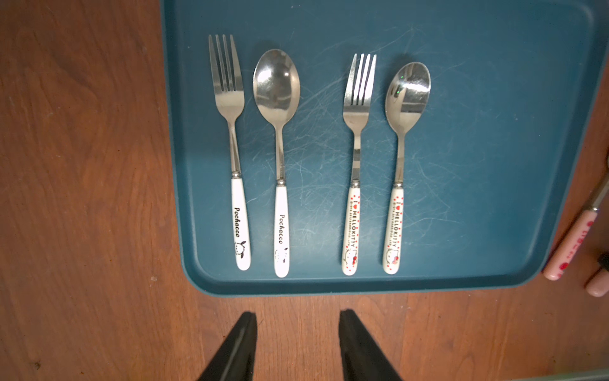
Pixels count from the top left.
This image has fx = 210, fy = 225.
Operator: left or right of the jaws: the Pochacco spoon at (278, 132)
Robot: left
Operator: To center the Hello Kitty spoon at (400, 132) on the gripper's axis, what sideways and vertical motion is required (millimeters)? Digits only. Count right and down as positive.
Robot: [89, -47]
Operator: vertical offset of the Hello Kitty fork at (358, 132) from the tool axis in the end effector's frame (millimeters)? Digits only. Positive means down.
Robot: -48
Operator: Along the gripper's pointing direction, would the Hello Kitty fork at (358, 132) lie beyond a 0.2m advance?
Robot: no
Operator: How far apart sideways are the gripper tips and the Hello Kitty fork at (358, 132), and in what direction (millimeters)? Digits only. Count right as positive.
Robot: 51
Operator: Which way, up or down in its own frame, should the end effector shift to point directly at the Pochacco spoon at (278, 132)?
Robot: up
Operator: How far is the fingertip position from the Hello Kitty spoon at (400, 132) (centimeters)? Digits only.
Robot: 16.6
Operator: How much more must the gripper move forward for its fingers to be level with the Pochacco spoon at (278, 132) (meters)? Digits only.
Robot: 0.122
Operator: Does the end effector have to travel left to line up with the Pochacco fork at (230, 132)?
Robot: yes
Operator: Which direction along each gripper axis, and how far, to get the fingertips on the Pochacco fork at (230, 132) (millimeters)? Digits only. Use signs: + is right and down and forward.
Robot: [-59, -50, 118]
